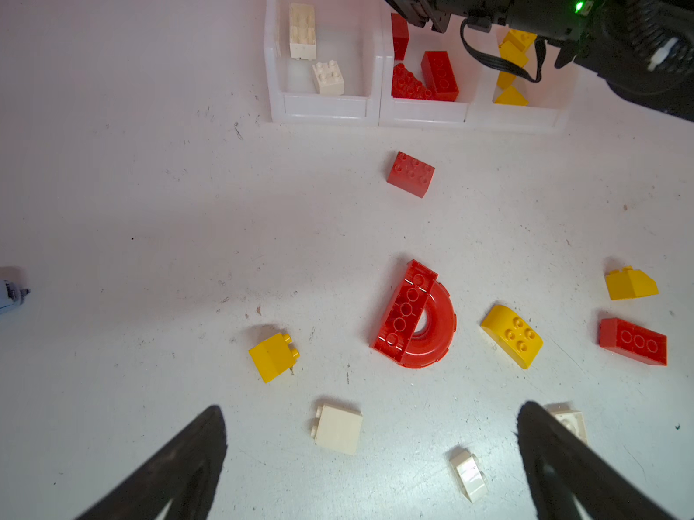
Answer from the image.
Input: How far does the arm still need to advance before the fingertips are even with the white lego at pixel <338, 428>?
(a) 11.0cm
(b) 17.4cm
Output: a
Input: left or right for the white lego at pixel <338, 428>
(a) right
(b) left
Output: b
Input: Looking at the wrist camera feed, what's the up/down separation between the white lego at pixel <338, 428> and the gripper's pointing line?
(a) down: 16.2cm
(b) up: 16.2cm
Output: a
